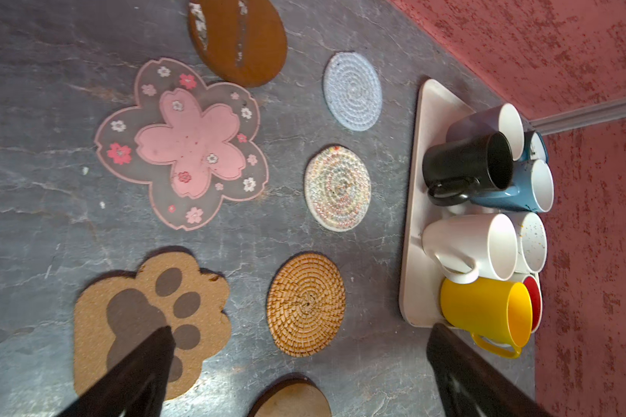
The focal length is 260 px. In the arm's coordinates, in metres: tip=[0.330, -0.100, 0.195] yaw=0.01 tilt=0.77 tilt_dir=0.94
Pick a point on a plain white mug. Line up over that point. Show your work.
Plain white mug: pixel (471, 244)
Where the gripper would land: (203, 270)
Offset right in the image ≈ 0.319 m
Offset up in the image ≈ 0.016 m
Image right, in the arm's axes = (cos(yaw), sin(yaw)) = (cos(0.01), sin(0.01)) = (1.000, 0.010)
Image up, in the arm's axes = (-sin(yaw), cos(yaw)) = (-0.010, 1.000)
Move = offset right · image right + offset up · image up = 0.319 · (1.000, 0.010) + 0.016 · (-0.010, 1.000) = (0.319, 0.019) m
New position = tip + move = (0.330, -0.100) + (0.319, 0.019) = (0.649, -0.081) m
Length of the move = √(0.319² + 0.019²) = 0.320 m
Lined up to begin with (within 0.02 m)? 0.320 ≥ 0.02, so no
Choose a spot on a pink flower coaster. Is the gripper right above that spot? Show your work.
Pink flower coaster: pixel (177, 143)
Where the gripper would land: (203, 270)
Offset right in the image ≈ -0.030 m
Offset up in the image ≈ 0.114 m
Image right, in the arm's axes = (cos(yaw), sin(yaw)) = (cos(0.01), sin(0.01)) = (1.000, 0.010)
Image up, in the arm's axes = (-sin(yaw), cos(yaw)) = (-0.010, 1.000)
Move = offset right · image right + offset up · image up = -0.030 · (1.000, 0.010) + 0.114 · (-0.010, 1.000) = (-0.031, 0.114) m
New position = tip + move = (0.330, -0.100) + (-0.031, 0.114) = (0.299, 0.014) m
Length of the move = √((-0.031)² + 0.114²) = 0.118 m
Lined up (within 0.02 m)? 0.118 ≥ 0.02, so no
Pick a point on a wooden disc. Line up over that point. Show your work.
Wooden disc: pixel (235, 25)
Where the gripper would land: (203, 270)
Offset right in the image ≈ 0.021 m
Offset up in the image ≈ 0.242 m
Image right, in the arm's axes = (cos(yaw), sin(yaw)) = (cos(0.01), sin(0.01)) = (1.000, 0.010)
Image up, in the arm's axes = (-sin(yaw), cos(yaw)) = (-0.010, 1.000)
Move = offset right · image right + offset up · image up = 0.021 · (1.000, 0.010) + 0.242 · (-0.010, 1.000) = (0.019, 0.242) m
New position = tip + move = (0.330, -0.100) + (0.019, 0.242) = (0.349, 0.142) m
Length of the move = √(0.019² + 0.242²) = 0.243 m
Lined up to begin with (within 0.02 m)? 0.243 ≥ 0.02, so no
